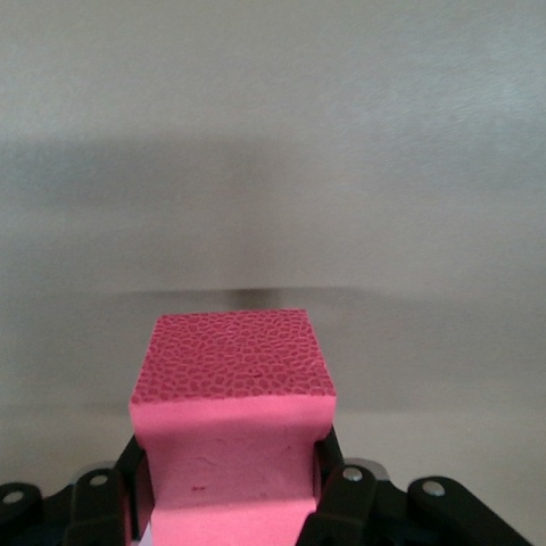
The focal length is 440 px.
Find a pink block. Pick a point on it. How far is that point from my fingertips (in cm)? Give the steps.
Where the fingertips would meet: at (236, 435), depth ~ 16.4 cm
Pink block: at (233, 398), depth ~ 12.4 cm
Forward = object depth - fingertip depth = 12.4 - 16.4 = -4.0 cm
Right of the fingertips ~ 0.2 cm
Down from the fingertips ~ -2.5 cm
Straight-line distance = sqrt(forward**2 + right**2 + down**2) = sqrt((-4.0)**2 + 0.2**2 + (-2.5)**2) = 4.7 cm
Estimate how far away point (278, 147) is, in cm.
20.0
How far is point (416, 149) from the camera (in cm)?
19.8
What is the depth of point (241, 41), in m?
0.188
